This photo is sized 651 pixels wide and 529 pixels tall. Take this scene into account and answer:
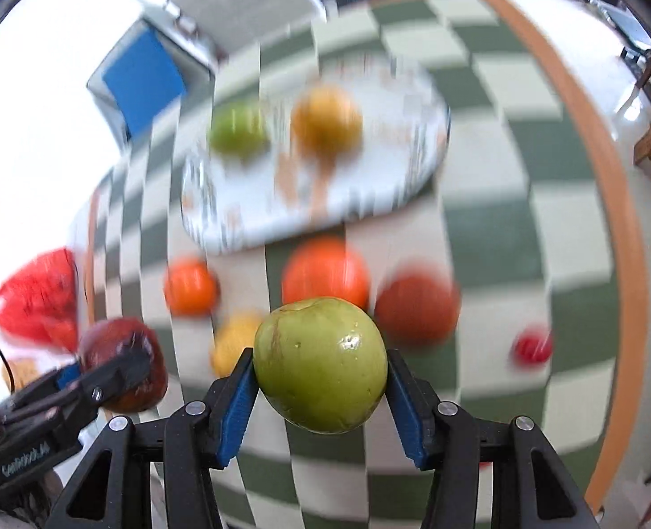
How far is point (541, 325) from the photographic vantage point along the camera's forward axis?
15.9 centimetres

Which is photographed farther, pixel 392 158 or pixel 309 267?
pixel 392 158

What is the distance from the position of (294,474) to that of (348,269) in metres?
0.222

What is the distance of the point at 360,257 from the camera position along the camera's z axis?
0.222 m

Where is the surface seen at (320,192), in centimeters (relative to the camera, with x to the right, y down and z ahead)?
(-0.4, -6.3, 23.2)

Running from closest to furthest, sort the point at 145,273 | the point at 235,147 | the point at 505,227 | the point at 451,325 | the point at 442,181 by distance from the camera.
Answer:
the point at 451,325 → the point at 505,227 → the point at 442,181 → the point at 235,147 → the point at 145,273

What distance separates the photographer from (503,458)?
0.053m

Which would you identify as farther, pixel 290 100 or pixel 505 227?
pixel 290 100

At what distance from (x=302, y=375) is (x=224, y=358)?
13.2 centimetres

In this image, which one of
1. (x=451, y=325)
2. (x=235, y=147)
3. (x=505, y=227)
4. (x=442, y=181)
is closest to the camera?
(x=451, y=325)

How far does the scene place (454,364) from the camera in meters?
0.184

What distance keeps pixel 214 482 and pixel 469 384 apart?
0.348 meters

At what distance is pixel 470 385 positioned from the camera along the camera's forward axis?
17.6 centimetres

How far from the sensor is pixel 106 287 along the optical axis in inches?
16.04

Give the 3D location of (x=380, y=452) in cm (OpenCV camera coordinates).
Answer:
(4.9, 16.2, 19.6)

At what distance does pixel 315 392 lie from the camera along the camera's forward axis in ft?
0.273

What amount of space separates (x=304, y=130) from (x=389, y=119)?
0.260 ft

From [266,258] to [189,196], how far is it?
0.405ft

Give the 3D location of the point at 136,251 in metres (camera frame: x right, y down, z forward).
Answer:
(-0.300, -0.026, 0.363)

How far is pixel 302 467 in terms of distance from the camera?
8.71 inches

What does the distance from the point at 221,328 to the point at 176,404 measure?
0.502ft

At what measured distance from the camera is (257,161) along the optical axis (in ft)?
0.870

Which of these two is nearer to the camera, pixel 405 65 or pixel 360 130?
pixel 360 130
